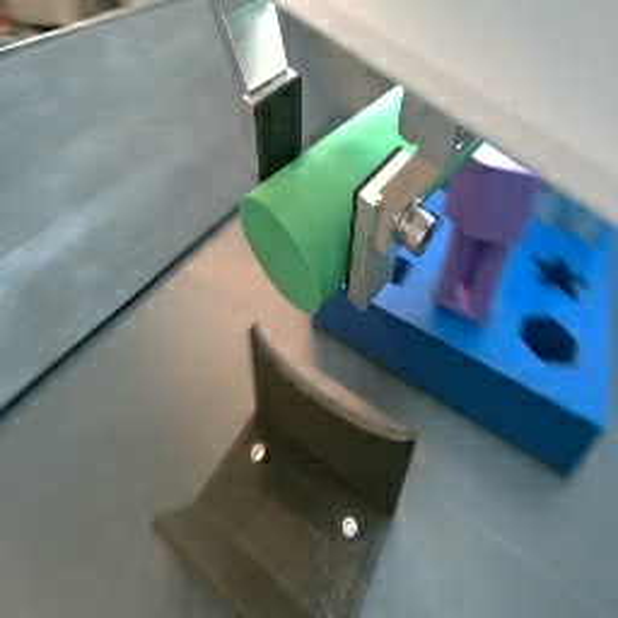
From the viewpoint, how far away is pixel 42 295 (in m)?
0.331

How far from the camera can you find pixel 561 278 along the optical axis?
1.095 feet

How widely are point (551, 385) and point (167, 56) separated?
1.551 ft

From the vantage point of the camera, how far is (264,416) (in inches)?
11.83

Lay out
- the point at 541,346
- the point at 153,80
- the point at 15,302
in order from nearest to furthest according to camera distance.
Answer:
1. the point at 541,346
2. the point at 15,302
3. the point at 153,80

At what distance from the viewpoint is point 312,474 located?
27.4cm

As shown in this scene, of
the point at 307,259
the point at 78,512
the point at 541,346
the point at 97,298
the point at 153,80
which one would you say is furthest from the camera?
the point at 153,80

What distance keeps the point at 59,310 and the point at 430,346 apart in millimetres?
325

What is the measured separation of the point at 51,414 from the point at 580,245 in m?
0.492

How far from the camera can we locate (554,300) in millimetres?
317

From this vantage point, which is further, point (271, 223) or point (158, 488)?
point (158, 488)

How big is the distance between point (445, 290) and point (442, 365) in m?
0.045

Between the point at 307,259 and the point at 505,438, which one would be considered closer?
the point at 307,259

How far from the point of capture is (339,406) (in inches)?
9.72

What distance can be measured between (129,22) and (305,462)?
0.416 metres

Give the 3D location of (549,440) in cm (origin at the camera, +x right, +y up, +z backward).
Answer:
(18.3, -7.3, -27.6)

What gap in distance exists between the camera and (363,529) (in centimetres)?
25.2

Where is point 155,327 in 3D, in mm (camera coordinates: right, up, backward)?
(-142, -13, -364)

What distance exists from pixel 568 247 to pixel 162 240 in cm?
41.1

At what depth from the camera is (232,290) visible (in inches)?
15.49

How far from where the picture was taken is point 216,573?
0.687ft

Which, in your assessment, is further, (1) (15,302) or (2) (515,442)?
(1) (15,302)

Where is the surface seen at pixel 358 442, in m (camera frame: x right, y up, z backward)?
(0.037, -0.065, -0.244)
